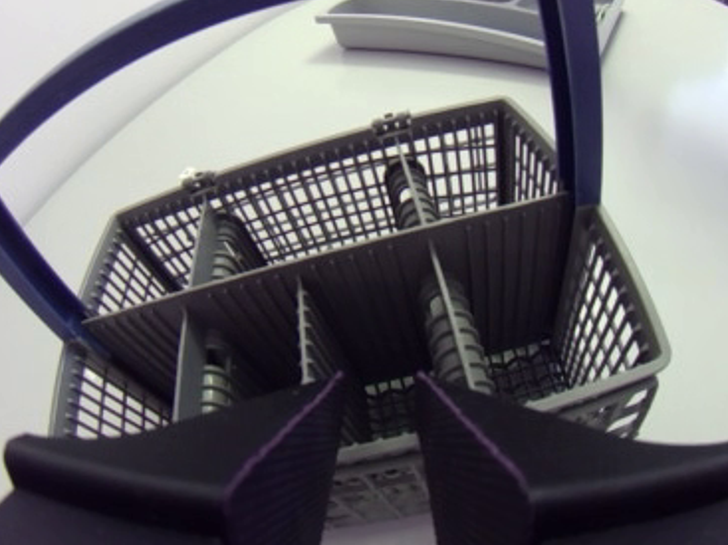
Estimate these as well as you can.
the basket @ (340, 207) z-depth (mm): 236
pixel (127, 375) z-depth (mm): 191
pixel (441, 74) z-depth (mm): 458
